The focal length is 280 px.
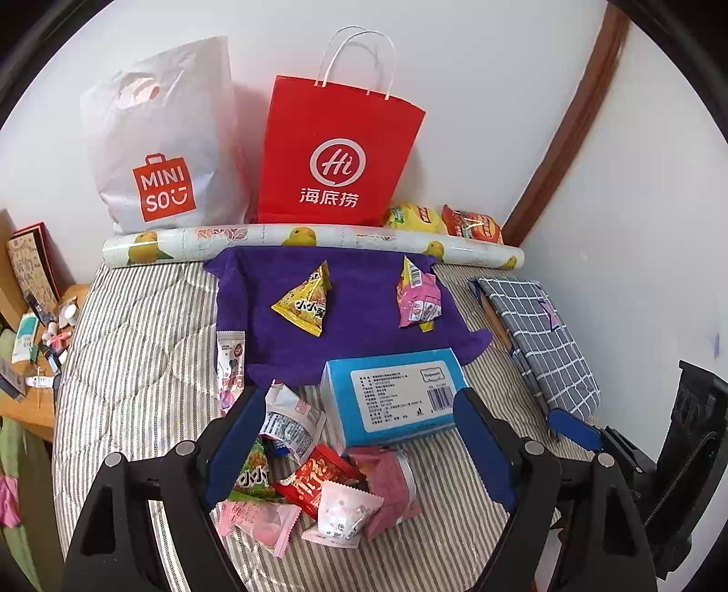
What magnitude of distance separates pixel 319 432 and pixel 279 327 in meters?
0.142

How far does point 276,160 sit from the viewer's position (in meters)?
0.350

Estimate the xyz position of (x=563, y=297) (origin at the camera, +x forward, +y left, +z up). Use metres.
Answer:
(0.616, -0.560, 0.052)

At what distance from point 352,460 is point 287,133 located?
15.96 inches

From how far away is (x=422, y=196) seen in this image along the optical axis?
1.988ft

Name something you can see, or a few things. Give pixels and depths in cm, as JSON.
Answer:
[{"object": "white label", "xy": [395, 397], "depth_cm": 26.6}]

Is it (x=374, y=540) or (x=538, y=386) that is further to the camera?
(x=538, y=386)

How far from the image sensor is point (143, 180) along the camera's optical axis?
0.271m

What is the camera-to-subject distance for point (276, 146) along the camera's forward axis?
331mm

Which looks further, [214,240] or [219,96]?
[214,240]

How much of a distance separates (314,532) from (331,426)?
0.367ft

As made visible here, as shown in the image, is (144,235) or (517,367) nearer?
(144,235)

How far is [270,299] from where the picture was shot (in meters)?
0.371

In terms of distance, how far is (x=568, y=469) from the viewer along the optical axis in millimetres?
58

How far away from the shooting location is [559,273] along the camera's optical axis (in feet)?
2.042

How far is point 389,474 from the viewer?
222mm

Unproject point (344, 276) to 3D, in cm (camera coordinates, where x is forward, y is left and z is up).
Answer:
(44.2, 2.4, 6.3)

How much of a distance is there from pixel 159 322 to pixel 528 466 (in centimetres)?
39.5
